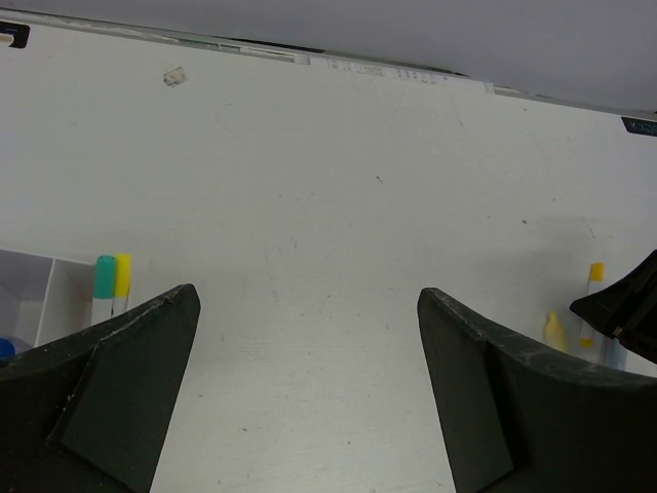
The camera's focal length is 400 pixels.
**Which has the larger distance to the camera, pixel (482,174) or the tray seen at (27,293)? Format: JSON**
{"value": "pixel (482,174)"}

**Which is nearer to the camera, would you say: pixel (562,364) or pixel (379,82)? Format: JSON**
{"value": "pixel (562,364)"}

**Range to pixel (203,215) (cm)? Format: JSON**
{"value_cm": 41.0}

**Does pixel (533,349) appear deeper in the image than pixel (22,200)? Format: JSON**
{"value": false}

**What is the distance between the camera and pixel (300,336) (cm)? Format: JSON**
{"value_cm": 39.0}

